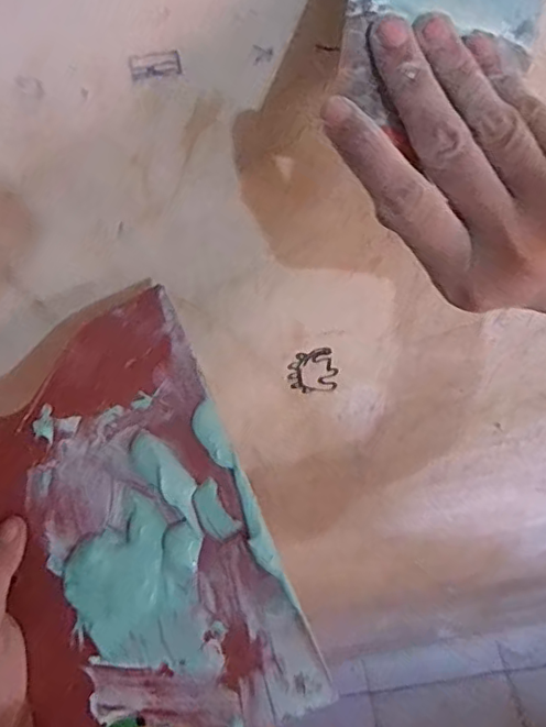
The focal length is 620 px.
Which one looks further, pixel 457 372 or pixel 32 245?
pixel 457 372

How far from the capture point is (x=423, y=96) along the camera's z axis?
21.7 centimetres

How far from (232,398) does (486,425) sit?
25.3 centimetres

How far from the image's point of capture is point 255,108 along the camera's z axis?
277 mm

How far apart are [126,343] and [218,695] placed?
176mm

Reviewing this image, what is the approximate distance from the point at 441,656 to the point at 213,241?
4.277 ft

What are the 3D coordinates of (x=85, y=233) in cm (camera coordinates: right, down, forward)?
(-9.6, -6.6, 31.5)

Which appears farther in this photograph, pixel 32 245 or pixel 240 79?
pixel 32 245

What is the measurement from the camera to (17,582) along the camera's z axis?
31.3 cm

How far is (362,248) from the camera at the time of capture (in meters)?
0.36

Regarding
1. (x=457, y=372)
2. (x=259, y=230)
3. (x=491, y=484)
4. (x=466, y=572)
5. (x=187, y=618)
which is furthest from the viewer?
(x=466, y=572)

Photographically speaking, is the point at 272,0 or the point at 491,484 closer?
the point at 272,0

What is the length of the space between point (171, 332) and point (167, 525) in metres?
0.10

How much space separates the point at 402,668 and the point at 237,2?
1.40 m

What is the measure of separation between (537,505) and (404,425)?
0.34 metres

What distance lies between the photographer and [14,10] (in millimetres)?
228

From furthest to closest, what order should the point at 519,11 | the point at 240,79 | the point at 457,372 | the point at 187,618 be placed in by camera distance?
the point at 457,372, the point at 187,618, the point at 240,79, the point at 519,11

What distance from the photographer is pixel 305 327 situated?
16.21 inches

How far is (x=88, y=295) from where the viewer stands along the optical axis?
355mm

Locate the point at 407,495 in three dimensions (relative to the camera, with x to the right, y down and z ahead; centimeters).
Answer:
(14.6, 14.3, 68.3)

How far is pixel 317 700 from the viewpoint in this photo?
0.27 metres

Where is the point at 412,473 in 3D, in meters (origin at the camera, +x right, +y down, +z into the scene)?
(0.141, 0.111, 0.635)

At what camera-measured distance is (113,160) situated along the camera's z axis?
0.940 ft
